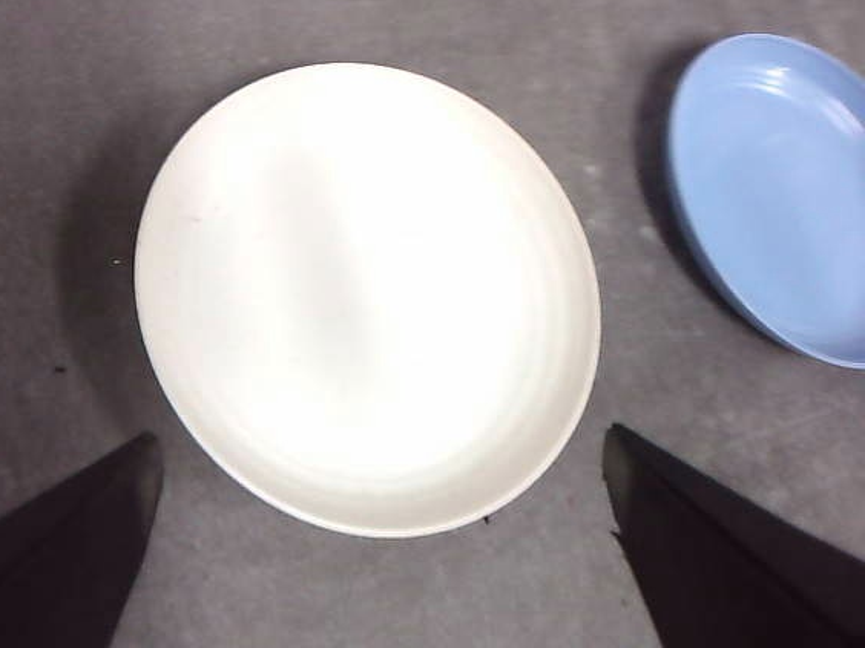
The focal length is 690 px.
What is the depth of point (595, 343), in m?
0.316
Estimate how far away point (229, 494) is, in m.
0.274
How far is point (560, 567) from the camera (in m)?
0.308
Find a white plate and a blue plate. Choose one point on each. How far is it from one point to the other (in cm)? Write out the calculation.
White plate: at (365, 282), depth: about 31.6 cm
Blue plate: at (789, 189), depth: about 41.3 cm
Gap across the image: about 25.3 cm
Depth gap = 41.3 - 31.6 = 9.7 cm
Distance = sqrt(gap across the image^2 + depth gap^2) = sqrt(25.3^2 + 9.7^2) = 27.1 cm
